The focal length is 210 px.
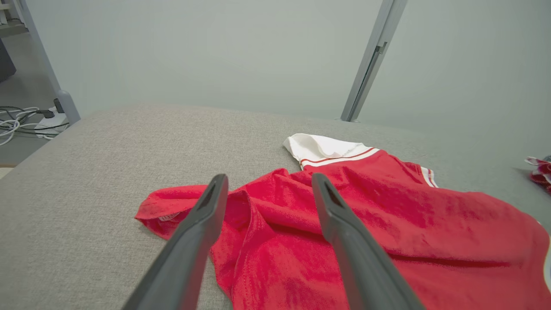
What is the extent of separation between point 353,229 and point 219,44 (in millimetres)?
654

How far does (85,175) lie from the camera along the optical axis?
0.810 feet

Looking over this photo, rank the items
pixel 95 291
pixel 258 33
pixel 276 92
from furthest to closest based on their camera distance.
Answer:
1. pixel 276 92
2. pixel 258 33
3. pixel 95 291

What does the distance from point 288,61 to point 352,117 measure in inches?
12.47

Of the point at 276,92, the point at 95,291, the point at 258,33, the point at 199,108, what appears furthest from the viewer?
the point at 276,92

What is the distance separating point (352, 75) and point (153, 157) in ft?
2.037

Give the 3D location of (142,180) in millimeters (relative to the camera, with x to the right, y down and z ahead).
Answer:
(-154, 34, 246)

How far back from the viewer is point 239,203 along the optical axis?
183 millimetres

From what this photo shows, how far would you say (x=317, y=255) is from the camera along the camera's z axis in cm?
18.8

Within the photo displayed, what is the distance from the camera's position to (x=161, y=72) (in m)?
0.640

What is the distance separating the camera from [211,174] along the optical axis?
0.262 meters

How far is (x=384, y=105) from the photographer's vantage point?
751 mm

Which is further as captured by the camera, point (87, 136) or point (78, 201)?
point (87, 136)

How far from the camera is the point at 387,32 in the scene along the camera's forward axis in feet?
1.993

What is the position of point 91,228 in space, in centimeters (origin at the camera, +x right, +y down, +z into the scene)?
(-17.4, 7.3, 19.4)

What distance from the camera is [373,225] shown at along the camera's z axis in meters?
0.209

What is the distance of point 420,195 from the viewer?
0.738 ft

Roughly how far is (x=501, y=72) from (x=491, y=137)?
28.8 cm

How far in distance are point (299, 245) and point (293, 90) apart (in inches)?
22.75

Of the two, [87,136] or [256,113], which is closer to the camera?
[87,136]

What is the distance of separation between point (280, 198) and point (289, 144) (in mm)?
105

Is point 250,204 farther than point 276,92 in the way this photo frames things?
No

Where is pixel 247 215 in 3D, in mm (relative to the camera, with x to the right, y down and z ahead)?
(-24, 56, 185)
